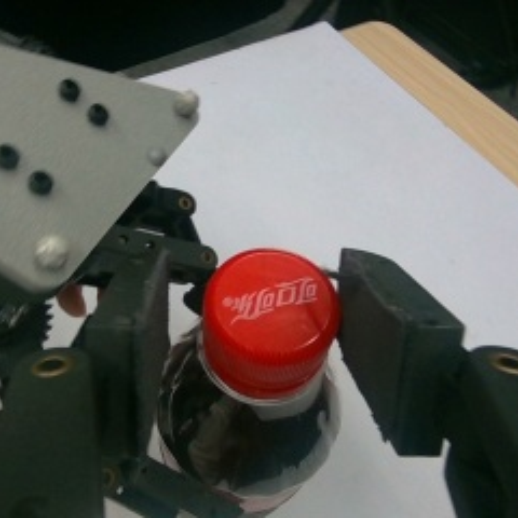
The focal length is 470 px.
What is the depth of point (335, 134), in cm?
43.8
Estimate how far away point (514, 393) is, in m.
0.073
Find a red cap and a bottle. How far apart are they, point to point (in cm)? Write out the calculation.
Red cap: pixel (273, 307), depth ≈ 8.6 cm
Bottle: pixel (249, 411), depth ≈ 10.0 cm
Offset across the image ≈ 2.4 cm
Depth offset = 10.0 - 8.6 = 1.4 cm
Distance = sqrt(offset across the image^2 + depth offset^2) = sqrt(2.4^2 + 1.4^2) = 2.8 cm
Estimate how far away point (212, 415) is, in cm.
10.9
